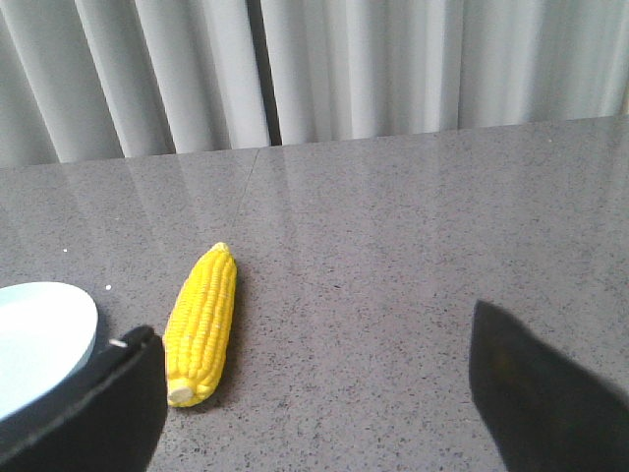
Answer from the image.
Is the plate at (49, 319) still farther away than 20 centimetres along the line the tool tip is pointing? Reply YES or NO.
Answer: YES
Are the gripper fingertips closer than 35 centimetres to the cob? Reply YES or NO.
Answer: YES
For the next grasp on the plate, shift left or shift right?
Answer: Left
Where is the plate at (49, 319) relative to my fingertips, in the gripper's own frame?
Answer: Left: 24.6 centimetres; down: 16.8 centimetres; forward: 29.1 centimetres
